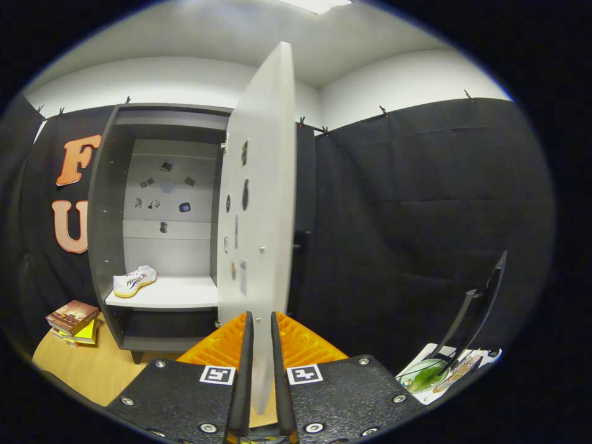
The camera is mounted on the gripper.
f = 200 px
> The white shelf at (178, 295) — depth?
Roughly 45.7 centimeters.
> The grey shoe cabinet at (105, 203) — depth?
Roughly 36.8 centimeters.
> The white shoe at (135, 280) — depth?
Roughly 40.7 centimeters.
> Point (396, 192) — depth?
Roughly 84.8 centimeters.
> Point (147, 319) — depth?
Roughly 51.0 centimeters.
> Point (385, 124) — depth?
Roughly 88.0 centimeters.
